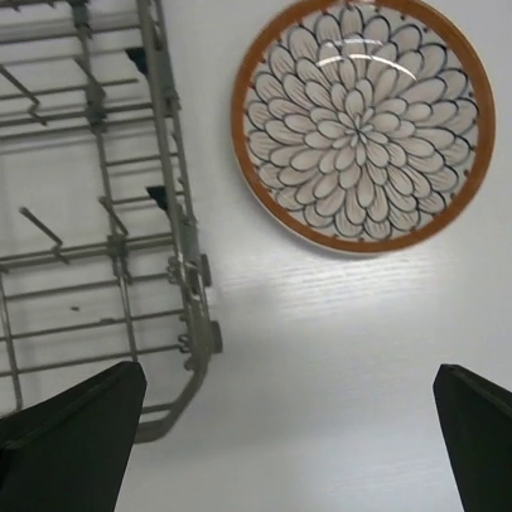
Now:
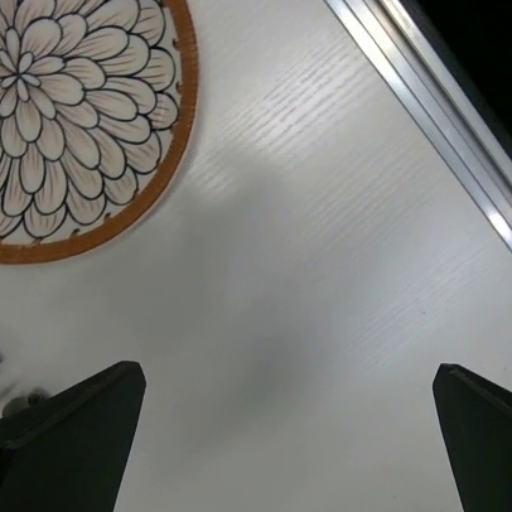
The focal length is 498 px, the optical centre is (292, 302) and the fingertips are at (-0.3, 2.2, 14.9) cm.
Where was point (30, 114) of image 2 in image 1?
[349, 155]
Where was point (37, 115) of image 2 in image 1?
[352, 158]
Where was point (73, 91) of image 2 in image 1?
[382, 159]
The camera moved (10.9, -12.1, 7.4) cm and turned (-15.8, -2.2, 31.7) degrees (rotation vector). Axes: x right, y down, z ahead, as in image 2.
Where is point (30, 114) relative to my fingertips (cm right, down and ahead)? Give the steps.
In image 1: (349, 155)
Lens distortion: small
Corrected for the turn = (349, 155) rotated by (15.8, 2.2, -31.7) degrees = (238, -21)
Disparity in x = 238 - 30 = 208 px
Pixels from centre = 238 - 292 = -54 px
Depth = (focal length * move right - pixels from centre * move ahead) / disparity = (498 * 10.9 - (-54) * 7.4) / 208 = (5428.2 - (-399.6)) / 208 = 5827.8 / 208 = 28.0 cm
Right of the camera ~ -14.9 cm
Down from the camera ~ -10.7 cm
From the fingertips = (right, down, depth) - fingertips = (-14.9, -10.7, 28.0) - (-0.3, 2.2, 14.9) = (-14.6, -12.9, 13.1) cm
Would closing now pinch that exact spot? no
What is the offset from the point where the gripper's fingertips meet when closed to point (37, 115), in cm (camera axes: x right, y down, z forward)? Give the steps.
In image 1: (352, 158)
Lens distortion: small
Corrected for the turn = (352, 158) rotated by (15.8, 2.2, -31.7) degrees = (243, -19)
Disparity in x = 243 - 37 = 206 px
Pixels from centre = 243 - 292 = -49 px
Depth = (focal length * move right - pixels from centre * move ahead) / disparity = (498 * 10.9 - (-49) * 7.4) / 206 = (5428.2 - (-362.6)) / 206 = 5790.8 / 206 = 28.1 cm
Right of the camera ~ -14.6 cm
Down from the camera ~ -10.7 cm
From the fingertips = (right, down, depth) - fingertips = (-14.6, -10.7, 28.1) - (-0.3, 2.2, 14.9) = (-14.3, -12.9, 13.2) cm
Would closing now pinch that exact spot? no
